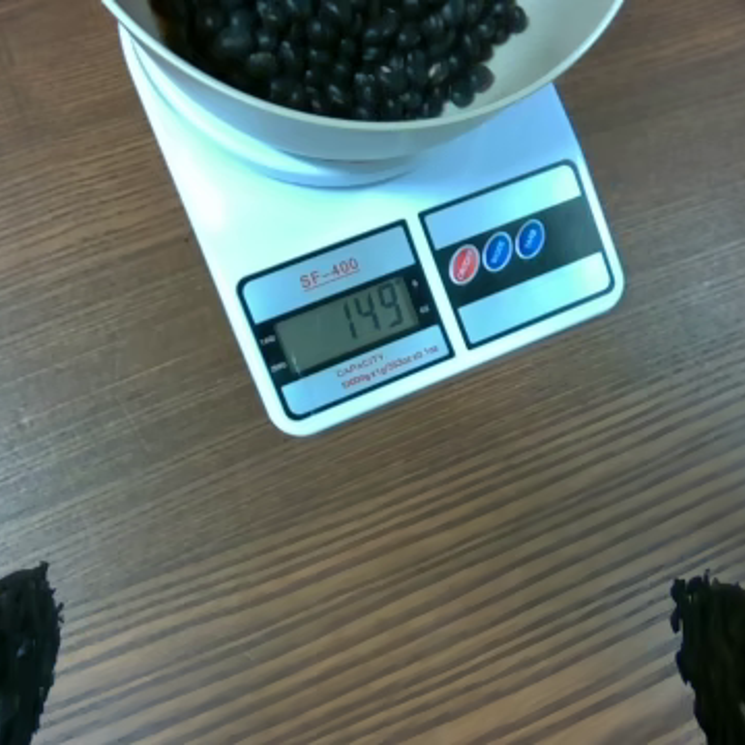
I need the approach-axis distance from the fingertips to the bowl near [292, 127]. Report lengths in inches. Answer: 4.4in.
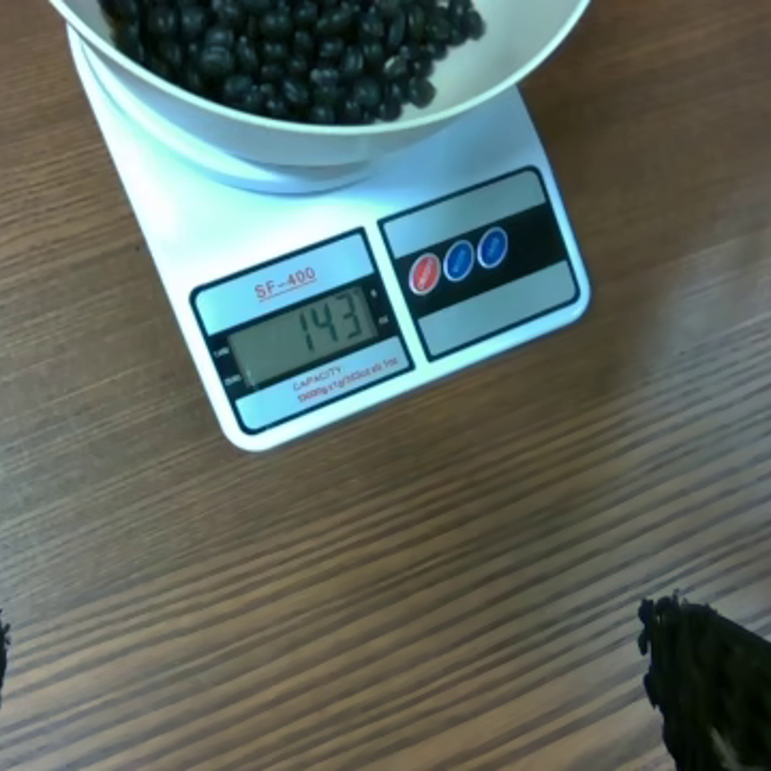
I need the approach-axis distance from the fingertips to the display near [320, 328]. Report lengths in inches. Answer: 6.5in.
